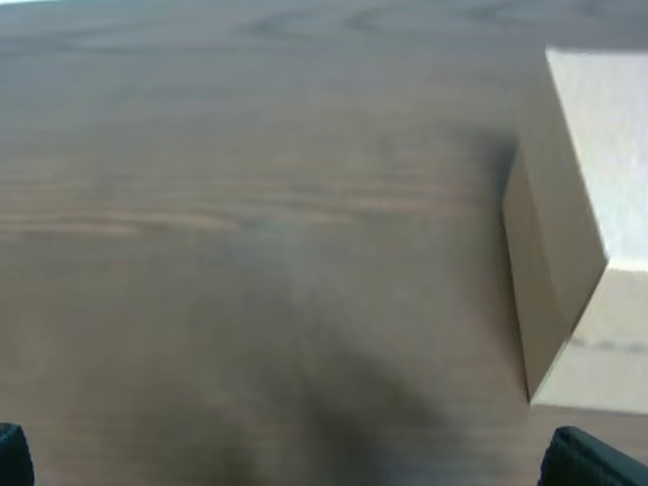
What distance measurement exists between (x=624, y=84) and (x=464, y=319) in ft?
0.42

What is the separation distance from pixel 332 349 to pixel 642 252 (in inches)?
5.70

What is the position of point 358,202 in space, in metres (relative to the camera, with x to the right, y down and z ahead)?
(0.020, -0.025, 0.350)

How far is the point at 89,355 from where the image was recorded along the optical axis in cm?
27.7

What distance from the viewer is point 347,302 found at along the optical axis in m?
0.30

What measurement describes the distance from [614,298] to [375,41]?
349 mm

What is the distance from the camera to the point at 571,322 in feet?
0.69

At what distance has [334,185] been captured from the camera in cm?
36.1

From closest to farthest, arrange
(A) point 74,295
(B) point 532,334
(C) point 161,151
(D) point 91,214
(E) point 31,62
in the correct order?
1. (B) point 532,334
2. (A) point 74,295
3. (D) point 91,214
4. (C) point 161,151
5. (E) point 31,62

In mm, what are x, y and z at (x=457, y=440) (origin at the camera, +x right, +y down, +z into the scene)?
(59, 88, 248)

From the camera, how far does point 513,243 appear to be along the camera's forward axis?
31.0 centimetres

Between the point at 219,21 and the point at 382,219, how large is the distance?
29.5 centimetres

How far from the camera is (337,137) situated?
0.39 metres

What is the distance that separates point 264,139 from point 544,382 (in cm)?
24.4

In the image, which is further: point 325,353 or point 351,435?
point 325,353

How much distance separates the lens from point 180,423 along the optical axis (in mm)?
252

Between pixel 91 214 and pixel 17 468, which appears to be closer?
pixel 17 468

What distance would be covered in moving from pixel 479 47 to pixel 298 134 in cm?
18.5

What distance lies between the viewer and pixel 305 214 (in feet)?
1.13

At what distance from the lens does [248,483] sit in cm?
23.4

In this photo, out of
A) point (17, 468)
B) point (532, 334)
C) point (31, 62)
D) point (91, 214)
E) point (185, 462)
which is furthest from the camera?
point (31, 62)

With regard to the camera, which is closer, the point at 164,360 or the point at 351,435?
the point at 351,435

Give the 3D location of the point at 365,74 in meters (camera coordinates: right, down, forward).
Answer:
(0.032, -0.134, 0.450)
